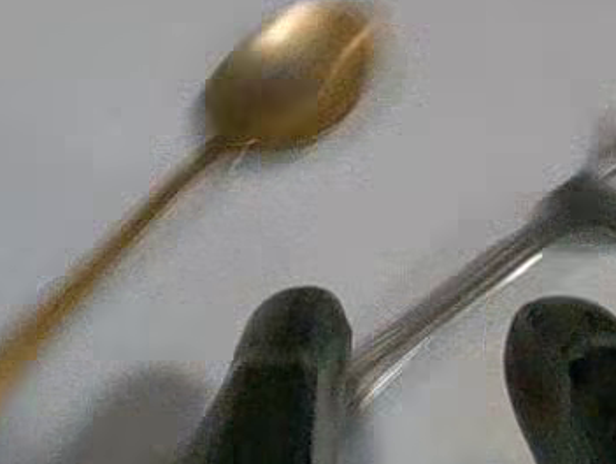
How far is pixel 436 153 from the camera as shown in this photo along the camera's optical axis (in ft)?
0.60

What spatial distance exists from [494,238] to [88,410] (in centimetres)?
9.5

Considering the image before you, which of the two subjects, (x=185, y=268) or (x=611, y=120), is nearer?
(x=185, y=268)

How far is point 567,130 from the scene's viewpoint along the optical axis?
0.626ft

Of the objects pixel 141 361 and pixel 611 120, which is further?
pixel 611 120

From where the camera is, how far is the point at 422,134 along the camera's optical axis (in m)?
0.19

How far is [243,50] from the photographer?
197 mm

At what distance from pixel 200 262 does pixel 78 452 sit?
1.86 inches

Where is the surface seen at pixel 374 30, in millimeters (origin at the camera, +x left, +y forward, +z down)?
(-20, 214, -60)

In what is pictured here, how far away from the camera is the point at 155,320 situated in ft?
0.48

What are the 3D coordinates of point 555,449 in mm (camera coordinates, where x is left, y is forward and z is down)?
(-29, 80, 26)

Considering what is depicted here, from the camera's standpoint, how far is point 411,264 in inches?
6.20

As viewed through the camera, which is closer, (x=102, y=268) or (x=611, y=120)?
(x=102, y=268)

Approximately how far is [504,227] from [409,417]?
5.8 centimetres

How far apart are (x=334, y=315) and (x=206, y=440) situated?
43mm

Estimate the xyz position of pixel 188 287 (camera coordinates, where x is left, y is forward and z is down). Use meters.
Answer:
(0.025, 0.153, 0.012)

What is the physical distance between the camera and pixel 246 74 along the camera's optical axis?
19.0cm

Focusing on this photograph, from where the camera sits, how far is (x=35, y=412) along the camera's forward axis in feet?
0.44

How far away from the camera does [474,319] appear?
14.7 cm

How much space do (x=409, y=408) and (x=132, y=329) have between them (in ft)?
0.19

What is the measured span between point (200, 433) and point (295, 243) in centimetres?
8.9
